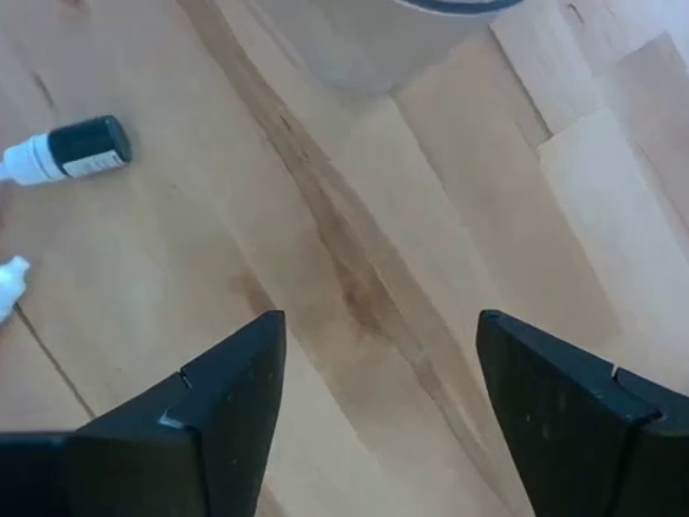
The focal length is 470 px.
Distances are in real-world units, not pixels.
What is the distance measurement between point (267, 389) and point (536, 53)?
0.196m

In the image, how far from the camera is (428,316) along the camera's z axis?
20.8cm

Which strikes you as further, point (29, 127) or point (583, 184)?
point (583, 184)

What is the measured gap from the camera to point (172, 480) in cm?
5.2

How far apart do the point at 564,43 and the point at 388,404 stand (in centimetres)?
18.2

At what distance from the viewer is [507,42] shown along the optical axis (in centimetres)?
20.7

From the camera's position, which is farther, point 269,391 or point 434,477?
point 434,477

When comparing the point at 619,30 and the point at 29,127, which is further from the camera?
the point at 619,30

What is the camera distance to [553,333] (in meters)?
0.217

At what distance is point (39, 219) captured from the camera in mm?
186

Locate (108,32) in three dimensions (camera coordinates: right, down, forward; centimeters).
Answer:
(-9.4, -9.0, 18.5)

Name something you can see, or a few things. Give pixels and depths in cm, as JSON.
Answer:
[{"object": "dark bottle", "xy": [69, 148], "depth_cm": 16.9}]

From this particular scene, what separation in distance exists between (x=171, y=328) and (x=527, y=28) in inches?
8.02

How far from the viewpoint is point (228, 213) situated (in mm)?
195

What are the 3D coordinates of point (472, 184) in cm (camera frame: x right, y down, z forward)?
(5.7, -3.3, 20.8)

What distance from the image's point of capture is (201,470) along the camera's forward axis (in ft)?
0.194

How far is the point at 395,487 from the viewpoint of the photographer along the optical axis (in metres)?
0.210

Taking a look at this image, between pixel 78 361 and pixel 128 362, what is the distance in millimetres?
20
